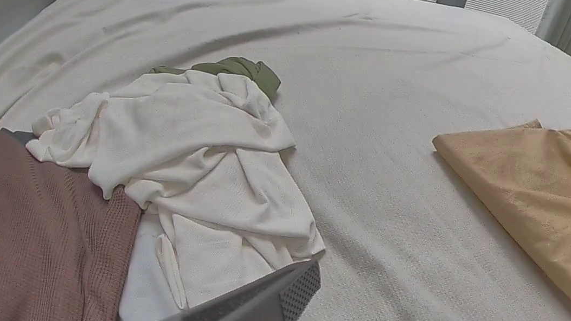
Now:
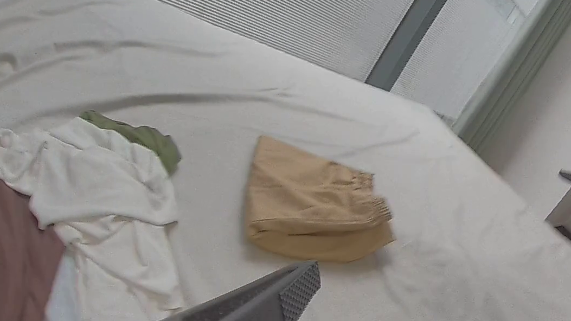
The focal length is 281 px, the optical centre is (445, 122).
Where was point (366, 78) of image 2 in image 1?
[437, 3]
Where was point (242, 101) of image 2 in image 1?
[327, 27]
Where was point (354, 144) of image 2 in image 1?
[456, 51]
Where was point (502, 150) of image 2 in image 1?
out of view
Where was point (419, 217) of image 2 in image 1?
[549, 111]
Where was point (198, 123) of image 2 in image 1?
[288, 51]
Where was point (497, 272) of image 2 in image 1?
out of view
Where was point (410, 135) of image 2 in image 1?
[502, 42]
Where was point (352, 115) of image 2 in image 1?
[440, 28]
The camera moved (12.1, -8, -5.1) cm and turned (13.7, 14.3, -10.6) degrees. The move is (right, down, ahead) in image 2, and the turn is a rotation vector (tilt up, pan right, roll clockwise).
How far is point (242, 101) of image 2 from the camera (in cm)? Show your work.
Match in image 1: (327, 27)
Lens distortion: too large to triangulate
Depth by eye ≈ 57.0 cm
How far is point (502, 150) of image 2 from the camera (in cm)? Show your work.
Match in image 1: out of view, so can't triangulate
Depth by eye ≈ 223.7 cm
